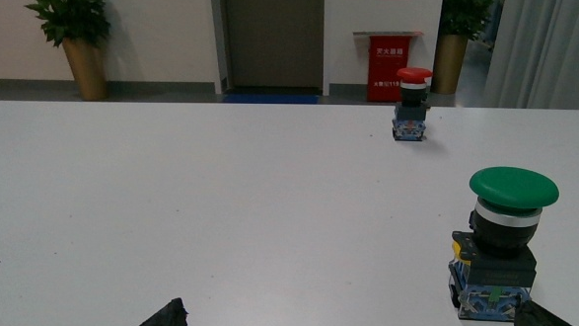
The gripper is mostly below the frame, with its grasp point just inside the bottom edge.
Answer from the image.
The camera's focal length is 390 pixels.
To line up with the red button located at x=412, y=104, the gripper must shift right.
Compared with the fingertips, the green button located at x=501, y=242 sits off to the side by 7.7 cm to the right.
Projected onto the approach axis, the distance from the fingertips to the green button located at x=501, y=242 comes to 7.2 cm.
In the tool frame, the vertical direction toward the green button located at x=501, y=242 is down.
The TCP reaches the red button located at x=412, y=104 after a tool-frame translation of 10.2 cm to the right, 3.4 cm down and 36.6 cm forward.
